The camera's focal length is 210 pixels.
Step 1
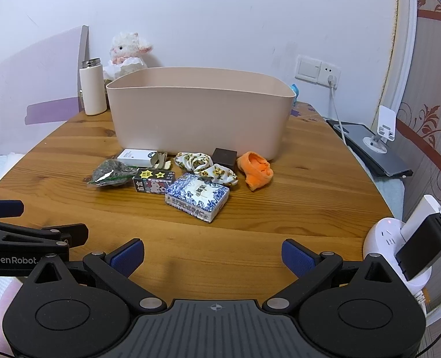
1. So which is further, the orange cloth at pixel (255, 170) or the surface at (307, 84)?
The surface at (307, 84).
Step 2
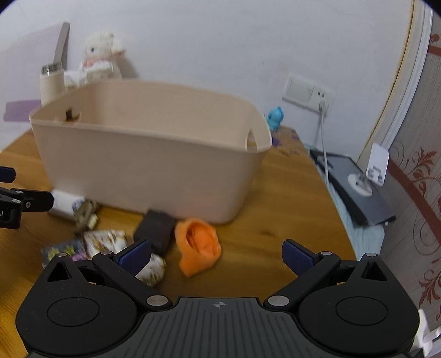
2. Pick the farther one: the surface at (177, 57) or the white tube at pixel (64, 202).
The surface at (177, 57).
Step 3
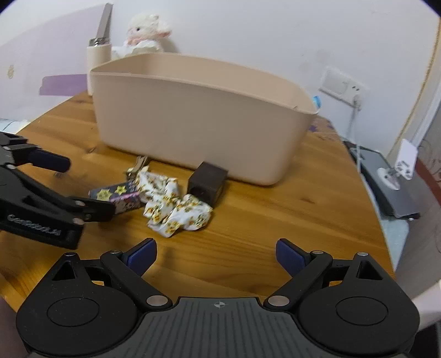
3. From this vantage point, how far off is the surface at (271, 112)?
18.6 cm.
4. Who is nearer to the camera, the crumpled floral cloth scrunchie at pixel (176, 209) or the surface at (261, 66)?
The crumpled floral cloth scrunchie at pixel (176, 209).
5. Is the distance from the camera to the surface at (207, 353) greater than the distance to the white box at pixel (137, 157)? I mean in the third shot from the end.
No.
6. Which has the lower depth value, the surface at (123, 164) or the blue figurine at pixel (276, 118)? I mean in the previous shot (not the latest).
The surface at (123, 164).
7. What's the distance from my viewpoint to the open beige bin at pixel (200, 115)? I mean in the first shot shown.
28.8 cm.
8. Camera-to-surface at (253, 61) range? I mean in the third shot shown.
55.2 cm.
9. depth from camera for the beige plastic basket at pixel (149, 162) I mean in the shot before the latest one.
17.8 cm.
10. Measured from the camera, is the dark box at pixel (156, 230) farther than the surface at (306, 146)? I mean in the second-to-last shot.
No.
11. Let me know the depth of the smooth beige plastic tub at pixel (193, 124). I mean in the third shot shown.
20.9 cm.
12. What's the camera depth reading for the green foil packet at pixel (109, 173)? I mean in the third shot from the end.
25.7 cm.
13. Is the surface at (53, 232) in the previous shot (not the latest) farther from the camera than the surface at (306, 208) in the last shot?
No.
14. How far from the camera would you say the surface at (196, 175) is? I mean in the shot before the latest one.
19.1 cm.
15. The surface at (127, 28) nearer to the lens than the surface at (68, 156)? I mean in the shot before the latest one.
No.
